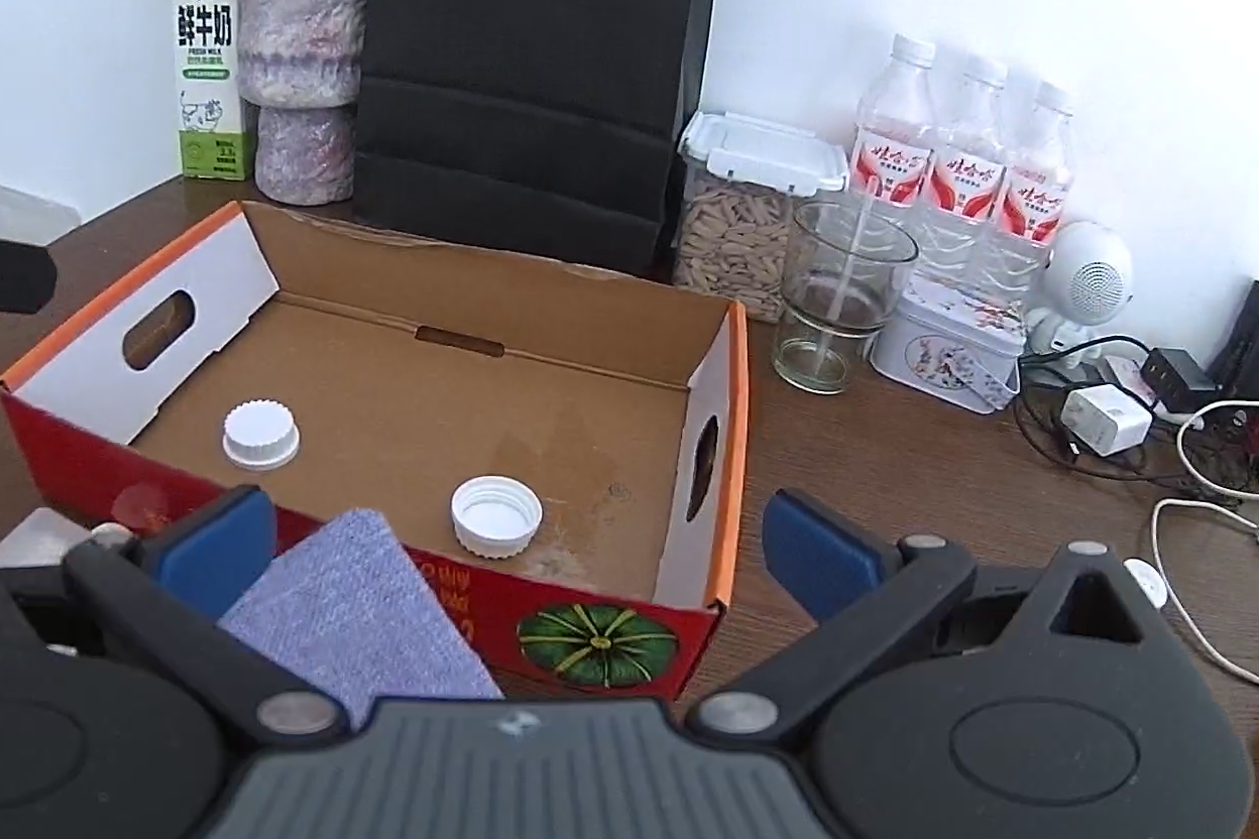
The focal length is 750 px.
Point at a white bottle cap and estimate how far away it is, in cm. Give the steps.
Location: (494, 509)
Opposite edges: (452, 516), (542, 516)
Size in pixels = 542 - 452 = 90 px
Actual size ≈ 4.3 cm
Depth = focal length * actual size / size in pixels = 750 * 4.3 / 90 = 35.8 cm
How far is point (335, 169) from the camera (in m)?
0.656
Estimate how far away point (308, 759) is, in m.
0.049
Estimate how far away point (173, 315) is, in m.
0.434
